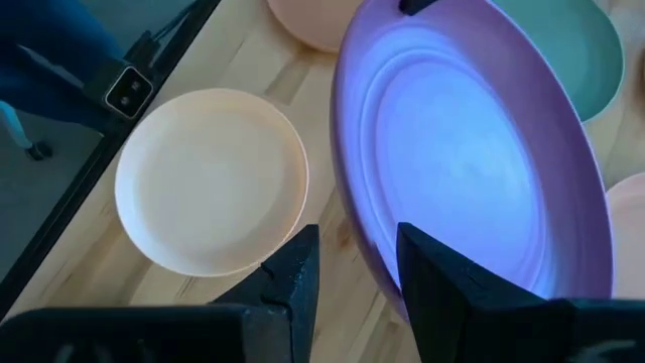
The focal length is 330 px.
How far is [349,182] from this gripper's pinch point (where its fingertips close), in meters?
0.020

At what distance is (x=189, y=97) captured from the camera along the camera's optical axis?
0.336m

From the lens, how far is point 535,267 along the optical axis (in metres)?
0.179

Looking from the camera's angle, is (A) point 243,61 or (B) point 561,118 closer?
(B) point 561,118

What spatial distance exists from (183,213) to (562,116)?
32.8 cm

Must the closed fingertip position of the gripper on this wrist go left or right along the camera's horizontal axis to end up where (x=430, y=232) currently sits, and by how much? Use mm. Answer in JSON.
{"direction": "right", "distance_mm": 37}

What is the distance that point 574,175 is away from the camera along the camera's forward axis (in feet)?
0.660

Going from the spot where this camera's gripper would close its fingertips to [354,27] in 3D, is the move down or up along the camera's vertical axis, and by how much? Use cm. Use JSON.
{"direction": "up", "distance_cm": 8.4}

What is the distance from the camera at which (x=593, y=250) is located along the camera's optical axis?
0.189m

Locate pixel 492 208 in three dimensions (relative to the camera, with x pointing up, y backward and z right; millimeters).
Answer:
(-14, -175, 88)

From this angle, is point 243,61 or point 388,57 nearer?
point 388,57

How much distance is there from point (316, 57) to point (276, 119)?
0.300 feet

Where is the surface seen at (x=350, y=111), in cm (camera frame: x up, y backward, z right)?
(2.9, -13.3, 0.9)

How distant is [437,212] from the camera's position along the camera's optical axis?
156 mm

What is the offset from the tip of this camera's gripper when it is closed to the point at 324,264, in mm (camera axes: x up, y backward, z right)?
(-63, -217, -15)

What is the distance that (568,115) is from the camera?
0.206 meters

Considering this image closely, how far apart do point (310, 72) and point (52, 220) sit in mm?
308

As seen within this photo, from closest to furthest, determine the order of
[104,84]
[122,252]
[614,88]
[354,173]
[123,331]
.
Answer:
[123,331] → [354,173] → [104,84] → [122,252] → [614,88]

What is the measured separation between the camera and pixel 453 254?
0.263 feet

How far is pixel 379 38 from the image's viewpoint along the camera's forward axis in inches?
6.05

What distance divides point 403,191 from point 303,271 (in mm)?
88

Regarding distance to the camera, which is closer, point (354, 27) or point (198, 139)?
point (354, 27)

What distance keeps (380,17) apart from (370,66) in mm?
25

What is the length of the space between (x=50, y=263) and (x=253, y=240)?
0.201 meters

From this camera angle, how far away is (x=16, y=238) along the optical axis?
104.7cm

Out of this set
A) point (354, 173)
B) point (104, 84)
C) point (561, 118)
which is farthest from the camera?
point (104, 84)

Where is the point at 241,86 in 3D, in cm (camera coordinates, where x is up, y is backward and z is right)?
(10.7, -36.1, -9.7)
